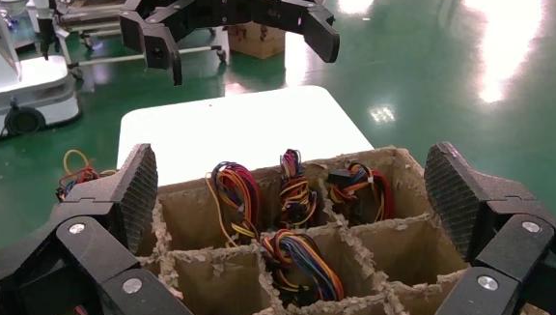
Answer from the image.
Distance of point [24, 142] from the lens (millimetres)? Maybe 2564 mm.
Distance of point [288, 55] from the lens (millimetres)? Maybe 3490 mm.
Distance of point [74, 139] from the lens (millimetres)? Maybe 2579 mm.
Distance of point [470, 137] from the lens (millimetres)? Maybe 2483 mm.
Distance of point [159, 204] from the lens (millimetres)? Maybe 448 mm.
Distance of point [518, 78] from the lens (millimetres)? Maybe 3023 mm.
